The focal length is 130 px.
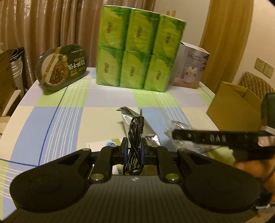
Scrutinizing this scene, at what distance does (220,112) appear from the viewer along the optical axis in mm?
336

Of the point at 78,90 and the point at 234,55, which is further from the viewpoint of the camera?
the point at 234,55

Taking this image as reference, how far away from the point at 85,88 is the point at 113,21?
0.220 m

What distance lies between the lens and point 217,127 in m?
0.346

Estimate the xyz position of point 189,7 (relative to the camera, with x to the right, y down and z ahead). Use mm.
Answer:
(345, -655, 576)

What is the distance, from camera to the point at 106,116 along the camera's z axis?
30.3cm

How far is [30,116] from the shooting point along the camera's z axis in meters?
0.240

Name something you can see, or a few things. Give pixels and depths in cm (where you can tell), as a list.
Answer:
- green tissue multipack (139, 49): 35.1 cm
- open cardboard box (235, 109): 27.5 cm
- white product box (191, 67): 47.0 cm
- coiled black audio cable (135, 137)
- silver foil pouch (149, 132): 19.7 cm
- tabletop (72, 117): 27.6 cm

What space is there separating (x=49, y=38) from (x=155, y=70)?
1.199 metres

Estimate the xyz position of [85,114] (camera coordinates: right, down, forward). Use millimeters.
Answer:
(-119, 11, 292)

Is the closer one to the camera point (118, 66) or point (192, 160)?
point (192, 160)

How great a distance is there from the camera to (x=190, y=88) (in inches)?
21.15

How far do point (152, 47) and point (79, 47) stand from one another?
247 millimetres

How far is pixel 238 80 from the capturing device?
74.9 cm

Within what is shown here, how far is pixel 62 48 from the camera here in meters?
0.311

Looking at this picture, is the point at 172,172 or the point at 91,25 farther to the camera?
the point at 91,25

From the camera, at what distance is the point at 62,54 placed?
12.58 inches

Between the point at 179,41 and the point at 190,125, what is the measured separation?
0.255m
